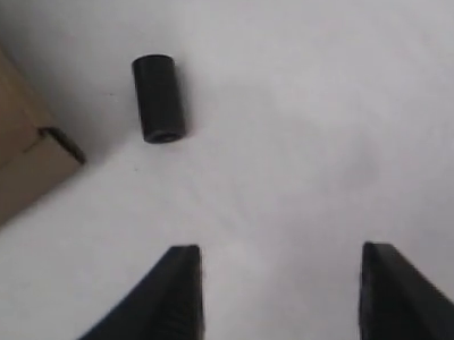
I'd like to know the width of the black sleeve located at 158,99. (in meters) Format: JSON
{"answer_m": 0.020}
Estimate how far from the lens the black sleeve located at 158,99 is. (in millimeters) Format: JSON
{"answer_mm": 249}
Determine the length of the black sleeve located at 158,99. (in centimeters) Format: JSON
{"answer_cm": 4.0}
